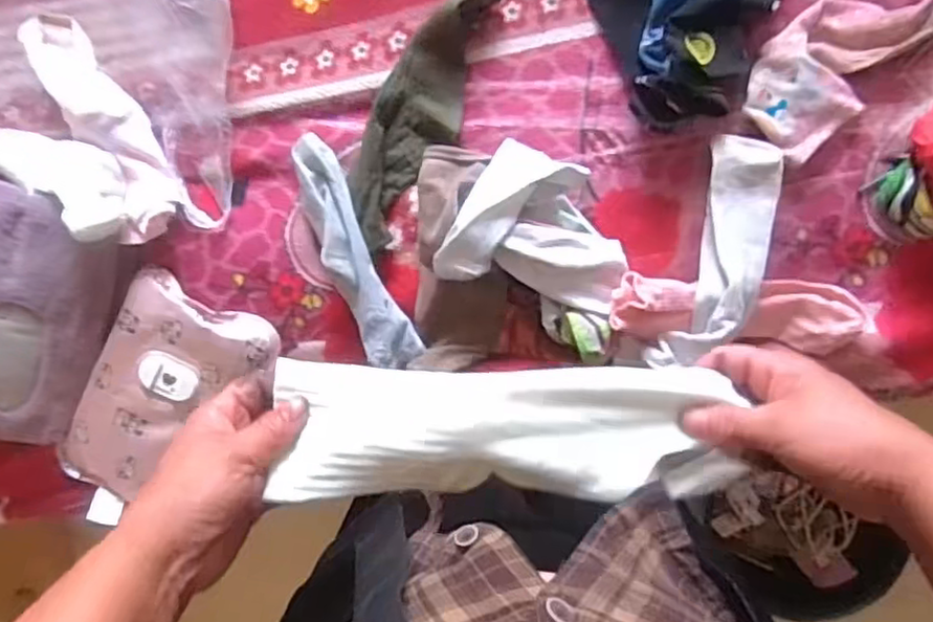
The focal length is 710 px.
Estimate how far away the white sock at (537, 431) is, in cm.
38.8
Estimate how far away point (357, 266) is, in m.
0.63
